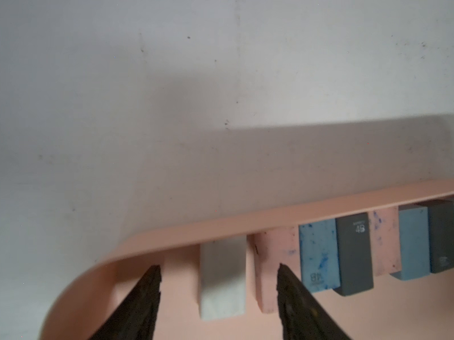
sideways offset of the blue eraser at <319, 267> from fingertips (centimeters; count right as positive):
6
